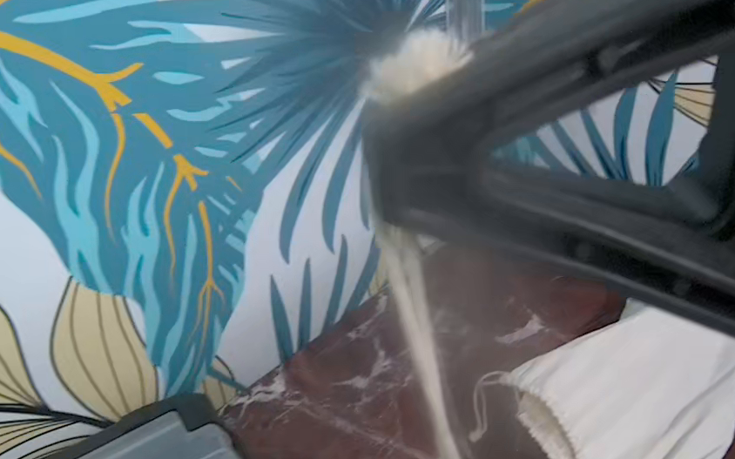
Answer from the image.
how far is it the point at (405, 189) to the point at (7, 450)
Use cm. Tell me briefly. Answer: Roughly 55.8cm in a straight line.
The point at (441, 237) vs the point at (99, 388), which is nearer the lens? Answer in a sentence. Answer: The point at (441, 237) is closest.
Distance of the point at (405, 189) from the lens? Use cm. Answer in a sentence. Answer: I'd say 8.5cm.
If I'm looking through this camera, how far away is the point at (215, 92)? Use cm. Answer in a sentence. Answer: The point at (215, 92) sits about 58.0cm away.
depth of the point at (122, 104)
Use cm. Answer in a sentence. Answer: It's 51.9cm away.
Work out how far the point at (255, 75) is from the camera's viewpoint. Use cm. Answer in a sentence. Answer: That's 60.7cm.
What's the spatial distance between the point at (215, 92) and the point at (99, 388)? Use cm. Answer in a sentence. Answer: That's roughly 28.6cm.
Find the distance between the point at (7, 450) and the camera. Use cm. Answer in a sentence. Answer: That's 50.0cm.
